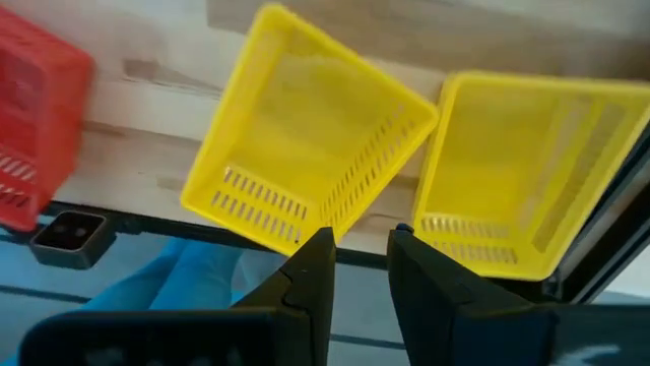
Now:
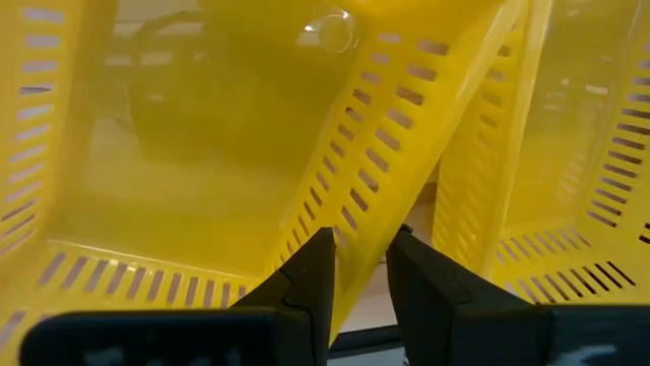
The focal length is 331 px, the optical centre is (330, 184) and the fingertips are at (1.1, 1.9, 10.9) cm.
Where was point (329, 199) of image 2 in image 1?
[356, 175]
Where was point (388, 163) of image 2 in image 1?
[381, 167]
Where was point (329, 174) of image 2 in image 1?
[360, 162]
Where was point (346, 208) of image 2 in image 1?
[361, 182]
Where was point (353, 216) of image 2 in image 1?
[363, 187]
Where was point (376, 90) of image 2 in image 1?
[388, 132]
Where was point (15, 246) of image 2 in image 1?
[214, 163]
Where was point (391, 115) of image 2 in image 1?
[388, 145]
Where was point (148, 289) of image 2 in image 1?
[264, 197]
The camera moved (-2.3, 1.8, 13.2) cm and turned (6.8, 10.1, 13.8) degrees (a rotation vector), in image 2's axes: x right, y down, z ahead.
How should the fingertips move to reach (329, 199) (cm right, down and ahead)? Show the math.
Match in image 1: (356, 175)
Lens distortion: small
Corrected for the turn = (356, 175) rotated by (-6.8, -10.1, -13.8) degrees = (300, 215)
Shift in x = 300 - 329 = -29 px
Pixels from centre = 300 - 330 = -30 px
Depth = (focal length * move right - pixels from centre * move ahead) / shift = (331 * (-2.3) - (-30) * 13.2) / (-29) = (-761.3 - (-396)) / (-29) = -365.3 / (-29) = 12.6 cm
Right of the camera = (x - centre x) * depth / focal length = (329 - 330) * 12.6 / 331 = 0.0 cm
Down from the camera = (y - centre y) * depth / focal length = (199 - 184) * 12.6 / 331 = 0.6 cm
Offset = (right, down, depth) - fingertips = (0.0, 0.6, 12.6) - (1.1, 1.9, 10.9) = (-1.1, -1.3, 1.7) cm
Between the fingers? no
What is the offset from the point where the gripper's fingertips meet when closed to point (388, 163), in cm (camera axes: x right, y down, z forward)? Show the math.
Match in image 1: (381, 167)
Lens distortion: small
Corrected for the turn = (381, 167) rotated by (-6.8, -10.1, -13.8) degrees = (322, 201)
Shift in x = 322 - 388 = -66 px
Pixels from centre = 322 - 330 = -8 px
Depth = (focal length * move right - pixels from centre * move ahead) / shift = (331 * (-2.3) - (-8) * 13.2) / (-66) = (-761.3 - (-105.6)) / (-66) = -655.7 / (-66) = 9.9 cm
Right of the camera = (x - centre x) * depth / focal length = (388 - 330) * 9.9 / 331 = 1.7 cm
Down from the camera = (y - centre y) * depth / focal length = (163 - 184) * 9.9 / 331 = -0.6 cm
Offset = (right, down, depth) - fingertips = (1.7, -0.6, 9.9) - (1.1, 1.9, 10.9) = (0.6, -2.5, -1.0) cm
Between the fingers? no
